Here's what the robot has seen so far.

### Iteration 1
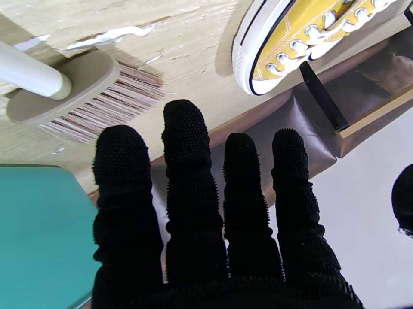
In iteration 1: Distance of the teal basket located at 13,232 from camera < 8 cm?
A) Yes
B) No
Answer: B

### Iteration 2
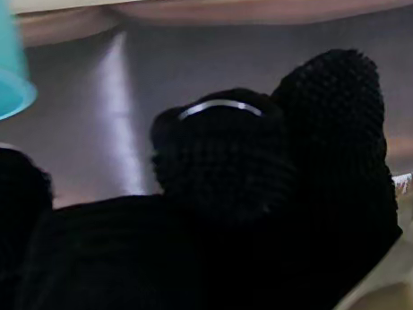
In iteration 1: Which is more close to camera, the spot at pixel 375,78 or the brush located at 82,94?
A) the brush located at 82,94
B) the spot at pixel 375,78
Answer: A
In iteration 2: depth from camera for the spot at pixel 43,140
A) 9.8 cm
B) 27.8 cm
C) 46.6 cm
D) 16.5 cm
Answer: C
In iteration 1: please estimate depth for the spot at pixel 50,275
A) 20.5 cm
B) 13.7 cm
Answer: A
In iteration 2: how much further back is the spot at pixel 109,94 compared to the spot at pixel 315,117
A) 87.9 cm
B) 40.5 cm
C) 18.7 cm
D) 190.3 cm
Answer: B
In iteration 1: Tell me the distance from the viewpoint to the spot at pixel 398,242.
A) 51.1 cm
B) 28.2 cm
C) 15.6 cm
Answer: A
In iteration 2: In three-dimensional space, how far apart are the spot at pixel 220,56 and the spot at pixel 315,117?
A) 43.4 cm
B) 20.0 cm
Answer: A
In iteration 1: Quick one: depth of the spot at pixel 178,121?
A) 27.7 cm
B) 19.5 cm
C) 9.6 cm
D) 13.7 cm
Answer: C
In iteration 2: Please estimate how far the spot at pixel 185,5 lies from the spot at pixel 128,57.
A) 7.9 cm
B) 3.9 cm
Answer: A
